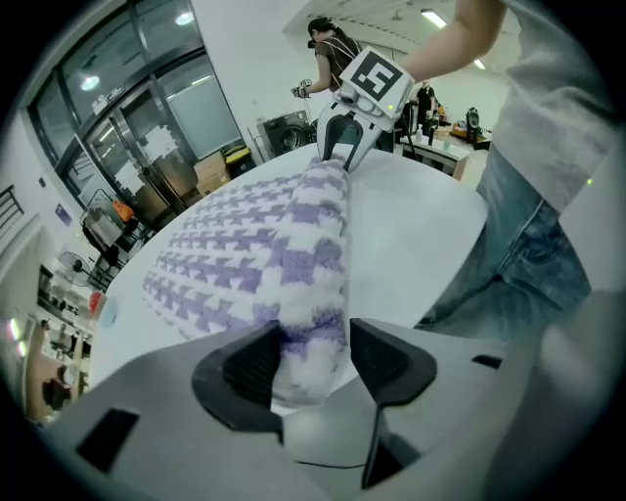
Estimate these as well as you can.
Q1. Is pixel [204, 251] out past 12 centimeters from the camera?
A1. yes

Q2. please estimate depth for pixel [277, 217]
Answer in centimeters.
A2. about 22.4 centimeters

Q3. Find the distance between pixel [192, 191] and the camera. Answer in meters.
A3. about 2.909 meters

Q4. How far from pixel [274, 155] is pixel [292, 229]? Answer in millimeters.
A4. about 3105 millimeters

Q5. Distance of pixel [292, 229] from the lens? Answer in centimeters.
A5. about 14.4 centimeters

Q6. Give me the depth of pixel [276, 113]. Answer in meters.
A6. about 2.453 meters

